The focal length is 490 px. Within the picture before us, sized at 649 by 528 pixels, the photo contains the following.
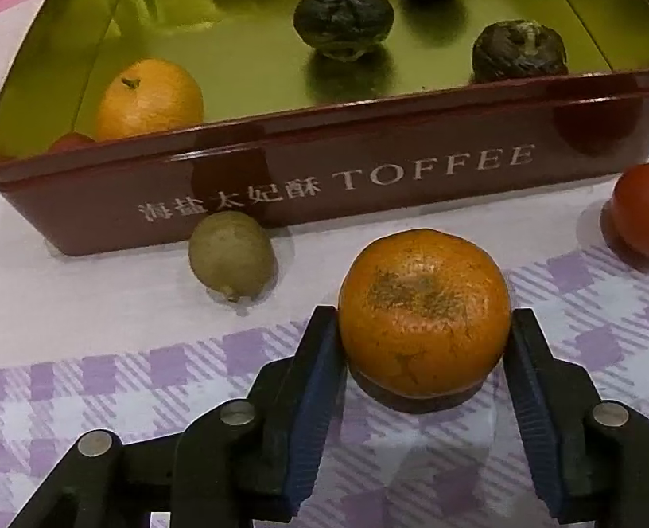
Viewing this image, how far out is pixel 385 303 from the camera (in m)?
0.107

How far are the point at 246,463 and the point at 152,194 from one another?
0.284ft

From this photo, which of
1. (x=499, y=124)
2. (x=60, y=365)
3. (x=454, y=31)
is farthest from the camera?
(x=454, y=31)

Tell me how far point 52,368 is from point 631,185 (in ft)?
0.650

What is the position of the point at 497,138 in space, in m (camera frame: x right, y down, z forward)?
(0.048, -0.035, 0.127)

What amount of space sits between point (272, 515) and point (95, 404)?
9.4cm

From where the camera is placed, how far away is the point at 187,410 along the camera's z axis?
0.138 m

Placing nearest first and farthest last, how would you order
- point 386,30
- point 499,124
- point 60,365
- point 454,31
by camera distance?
point 499,124, point 60,365, point 386,30, point 454,31

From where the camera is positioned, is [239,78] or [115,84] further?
[239,78]

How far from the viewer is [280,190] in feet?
0.461

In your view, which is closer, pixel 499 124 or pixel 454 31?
pixel 499 124

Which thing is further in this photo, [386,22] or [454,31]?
[454,31]

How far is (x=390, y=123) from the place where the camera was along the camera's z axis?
118mm

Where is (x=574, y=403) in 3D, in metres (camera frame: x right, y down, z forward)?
(0.044, 0.027, 0.079)

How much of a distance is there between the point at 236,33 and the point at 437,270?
15.8 cm

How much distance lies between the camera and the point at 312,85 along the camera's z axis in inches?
7.25

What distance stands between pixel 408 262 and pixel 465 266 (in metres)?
0.013

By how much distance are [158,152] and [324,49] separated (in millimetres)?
87

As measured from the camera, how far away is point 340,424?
0.432 ft

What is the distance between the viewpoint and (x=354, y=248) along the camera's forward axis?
0.152 meters

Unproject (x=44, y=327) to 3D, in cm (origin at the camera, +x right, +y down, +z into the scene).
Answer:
(-10.2, 2.6, 15.5)

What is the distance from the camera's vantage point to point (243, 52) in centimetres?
19.7

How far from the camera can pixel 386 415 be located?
0.131 meters
